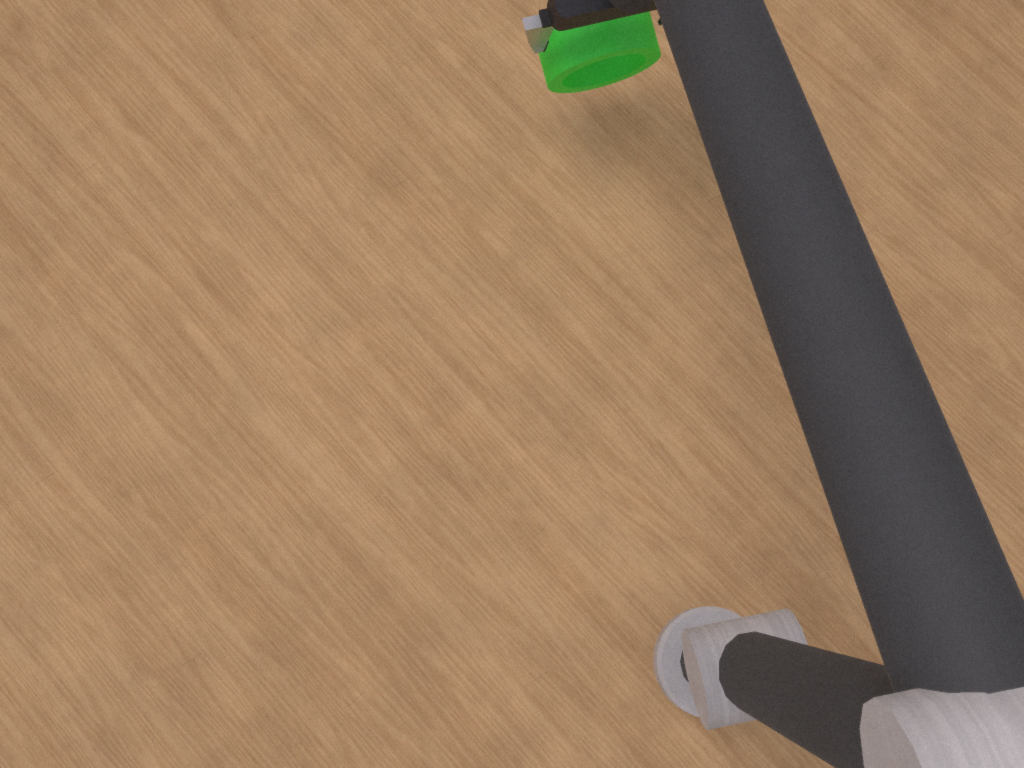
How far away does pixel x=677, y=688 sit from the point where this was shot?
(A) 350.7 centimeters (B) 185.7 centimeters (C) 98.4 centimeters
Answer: C
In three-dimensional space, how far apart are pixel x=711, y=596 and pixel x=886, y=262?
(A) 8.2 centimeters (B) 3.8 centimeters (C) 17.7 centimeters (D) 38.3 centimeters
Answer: D
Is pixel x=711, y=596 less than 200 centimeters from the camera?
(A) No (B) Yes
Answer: B
